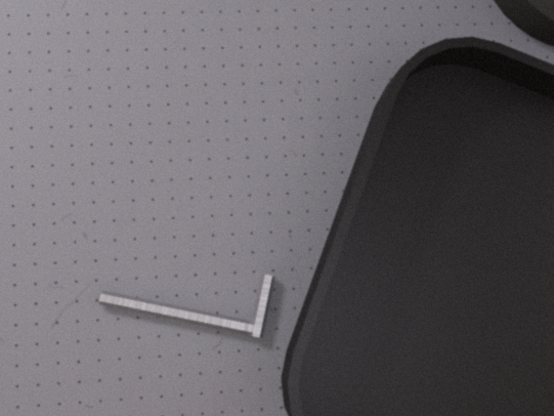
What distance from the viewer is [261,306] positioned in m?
0.427

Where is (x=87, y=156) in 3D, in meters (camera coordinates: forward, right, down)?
(0.436, -0.095, -0.026)

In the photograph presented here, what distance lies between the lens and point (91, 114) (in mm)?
439

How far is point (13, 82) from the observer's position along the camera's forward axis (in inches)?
17.23

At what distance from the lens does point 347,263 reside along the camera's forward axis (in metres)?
0.437

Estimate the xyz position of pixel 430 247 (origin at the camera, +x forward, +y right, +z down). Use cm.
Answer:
(44.2, 7.9, 2.0)

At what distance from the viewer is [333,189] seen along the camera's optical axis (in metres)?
0.445

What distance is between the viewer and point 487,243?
44.5cm

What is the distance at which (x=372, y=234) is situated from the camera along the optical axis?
0.441m

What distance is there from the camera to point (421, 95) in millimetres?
453

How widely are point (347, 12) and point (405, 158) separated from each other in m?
0.083

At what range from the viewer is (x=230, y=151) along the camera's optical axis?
44.3cm

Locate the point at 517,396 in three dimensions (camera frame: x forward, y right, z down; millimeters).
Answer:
(436, 122, 95)
